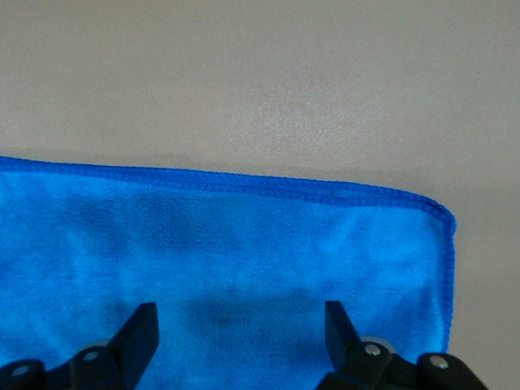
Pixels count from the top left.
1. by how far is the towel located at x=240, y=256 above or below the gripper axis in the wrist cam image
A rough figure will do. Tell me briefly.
Target offset 27 mm up.
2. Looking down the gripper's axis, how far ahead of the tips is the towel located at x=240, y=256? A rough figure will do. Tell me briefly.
Approx. 8 mm.
